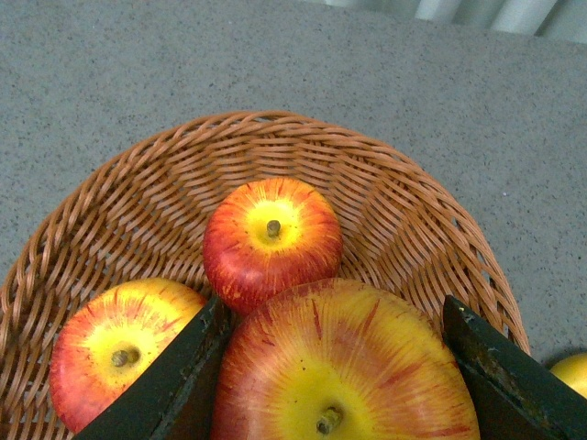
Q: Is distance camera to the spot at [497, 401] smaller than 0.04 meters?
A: no
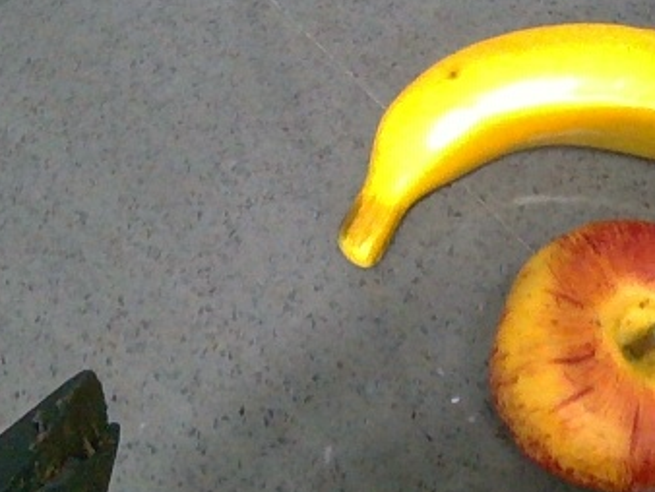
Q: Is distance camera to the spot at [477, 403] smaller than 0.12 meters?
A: no
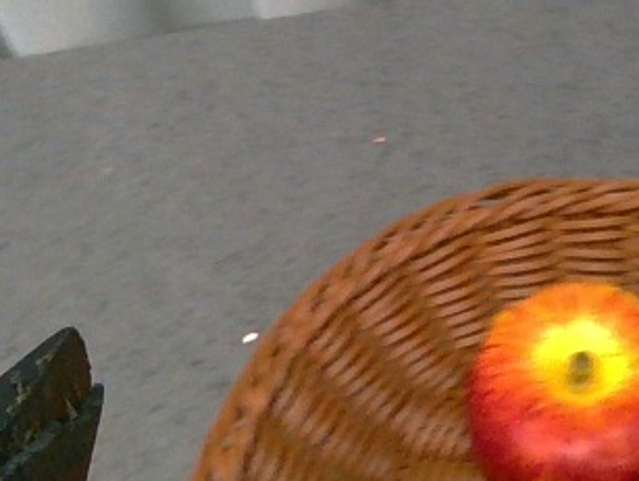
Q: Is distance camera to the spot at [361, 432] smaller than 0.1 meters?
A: no
